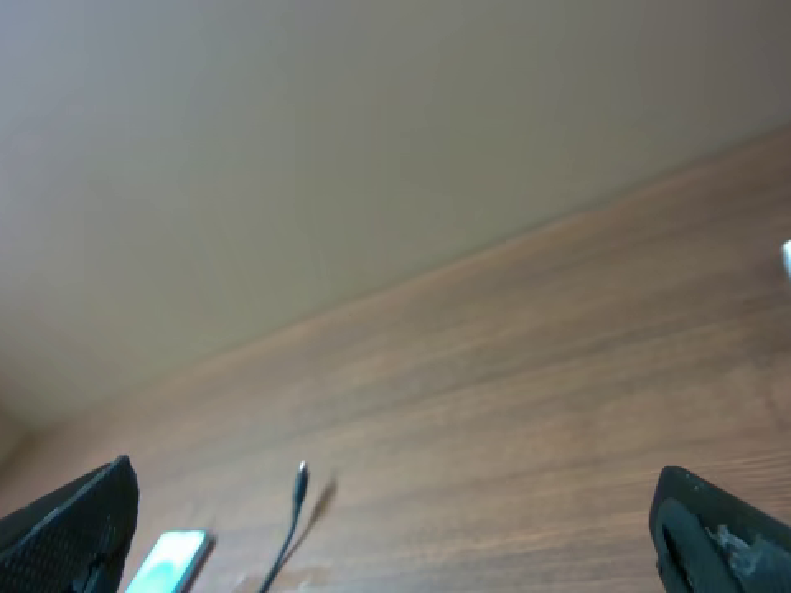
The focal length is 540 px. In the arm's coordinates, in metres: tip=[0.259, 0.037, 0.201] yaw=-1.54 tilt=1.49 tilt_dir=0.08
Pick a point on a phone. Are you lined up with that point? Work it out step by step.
Phone: at (178, 552)
Going straight down, the gripper lands: below the image
Gap right in the image ~ -0.330 m
Gap up in the image ~ 0.218 m
Image right, in the arm's axes = (cos(yaw), sin(yaw)) = (cos(-1.54), sin(-1.54)) = (0.031, -1.000)
Image up, in the arm's axes = (-sin(yaw), cos(yaw)) = (1.000, 0.031)
Move = gap right * image right + gap up * image up = -0.330 * (0.031, -1.000) + 0.218 * (1.000, 0.031) = (0.208, 0.337) m
Goal = tip + move = (0.259, 0.037) + (0.208, 0.337) = (0.467, 0.374) m
Distance to move = sqrt(0.208**2 + 0.337**2) = 0.396 m
Lined up (within 0.02 m)? 0.396 >= 0.02, so no
